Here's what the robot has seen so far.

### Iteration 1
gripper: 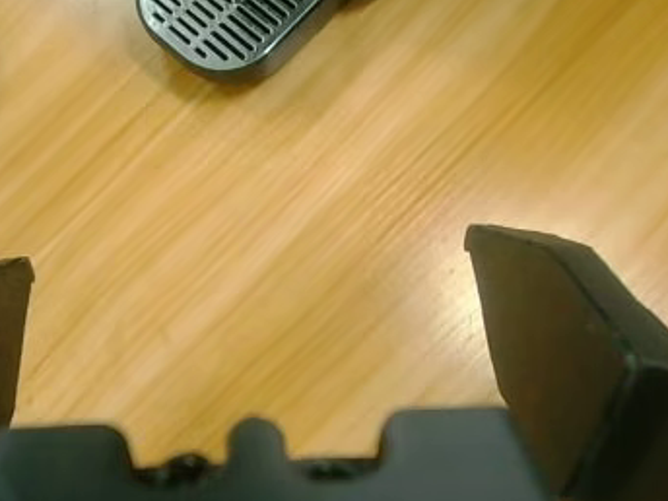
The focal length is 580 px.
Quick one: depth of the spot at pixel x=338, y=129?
31.0 centimeters.

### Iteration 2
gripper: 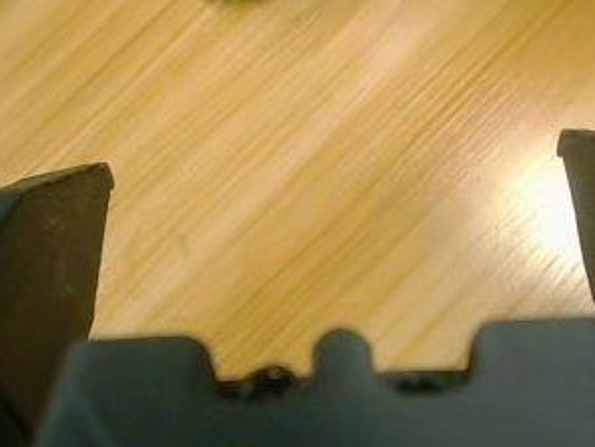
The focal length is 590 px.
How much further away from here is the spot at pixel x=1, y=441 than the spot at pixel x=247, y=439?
3.8 centimeters.
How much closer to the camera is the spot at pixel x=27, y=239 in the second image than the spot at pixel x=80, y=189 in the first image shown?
20.3 centimeters.

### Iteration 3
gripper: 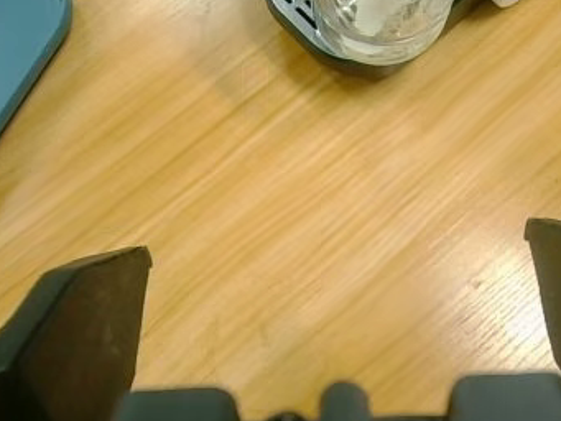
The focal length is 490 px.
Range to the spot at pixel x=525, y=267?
22.3 centimeters.

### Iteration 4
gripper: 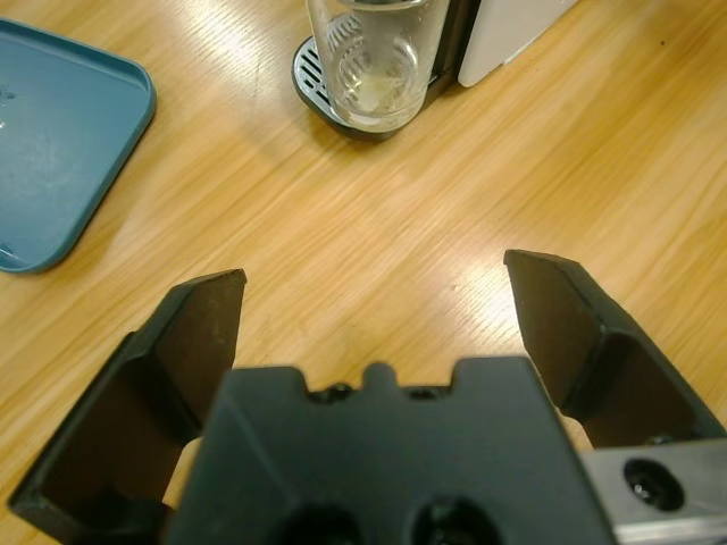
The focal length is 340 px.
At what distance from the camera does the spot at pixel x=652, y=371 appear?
6.6 centimeters.
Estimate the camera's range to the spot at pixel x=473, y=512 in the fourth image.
4.1 centimeters.

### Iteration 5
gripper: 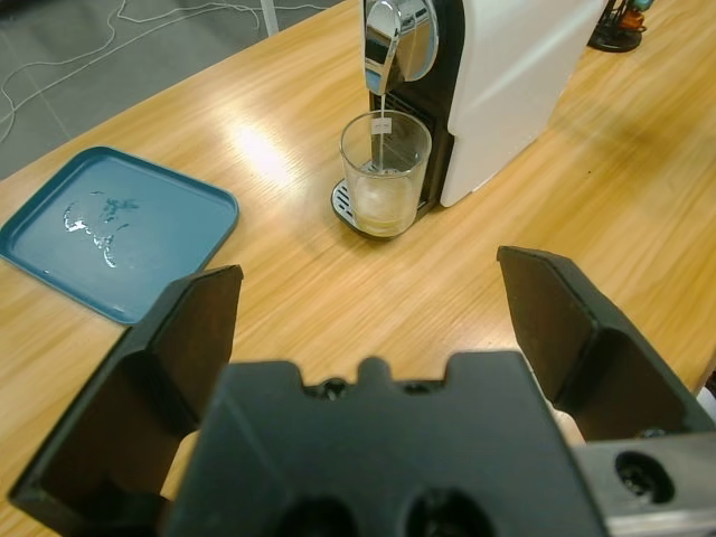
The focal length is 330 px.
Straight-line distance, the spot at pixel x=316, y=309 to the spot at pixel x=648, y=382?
27.3 centimeters.
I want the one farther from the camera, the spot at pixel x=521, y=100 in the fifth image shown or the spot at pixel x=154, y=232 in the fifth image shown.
The spot at pixel x=154, y=232 in the fifth image shown.

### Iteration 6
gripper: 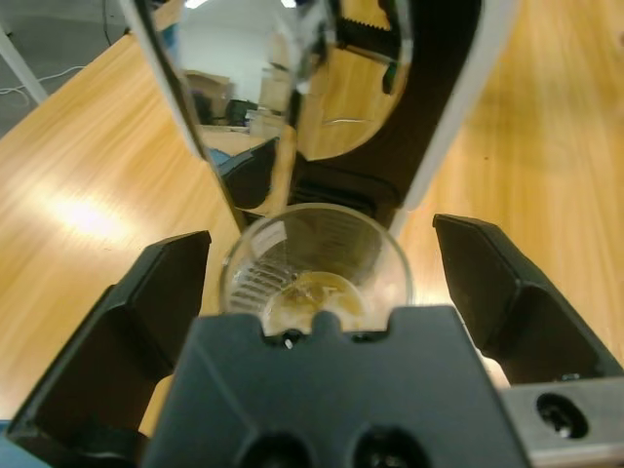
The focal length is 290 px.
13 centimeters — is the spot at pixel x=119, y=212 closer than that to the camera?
No.
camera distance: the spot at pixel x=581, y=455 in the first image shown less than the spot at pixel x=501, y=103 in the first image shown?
Yes.
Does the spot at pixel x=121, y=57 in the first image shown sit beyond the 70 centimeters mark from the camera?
No.
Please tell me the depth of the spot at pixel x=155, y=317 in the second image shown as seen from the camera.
28.6 centimeters.
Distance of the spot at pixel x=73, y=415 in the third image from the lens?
8.4 centimeters.
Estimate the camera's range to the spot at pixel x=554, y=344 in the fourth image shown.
9.0 centimeters.
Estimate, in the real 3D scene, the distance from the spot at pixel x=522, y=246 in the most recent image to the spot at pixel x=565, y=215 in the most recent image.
6.0 centimeters.
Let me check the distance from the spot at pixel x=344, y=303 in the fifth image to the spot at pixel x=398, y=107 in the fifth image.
17.9 centimeters.
